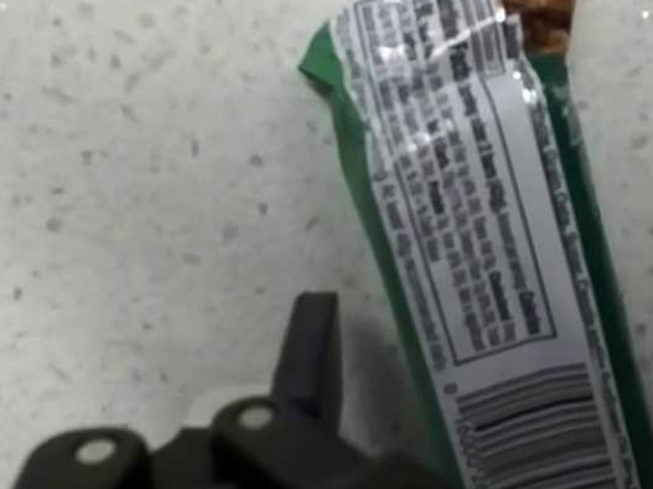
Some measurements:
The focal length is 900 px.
[request] What distance separates the crinkly green-and-silver wrapped granola bar @ (480,220) from point (281,94)? Answer in cm.
[reply] The segment joining the crinkly green-and-silver wrapped granola bar @ (480,220) and point (281,94) has a length of 4.6 centimetres.
[request] The crinkly green-and-silver wrapped granola bar @ (480,220) — depth? Answer in cm.
[reply] The camera's distance to the crinkly green-and-silver wrapped granola bar @ (480,220) comes out to 15.5 centimetres.
[request] Check: point (103,125) nearer than 40 centimetres to camera? (Y/N)
[reply] Y
[request] Depth estimate for point (271,474), please. Answer in cm.
[reply] The camera is separated from point (271,474) by 10.2 centimetres.
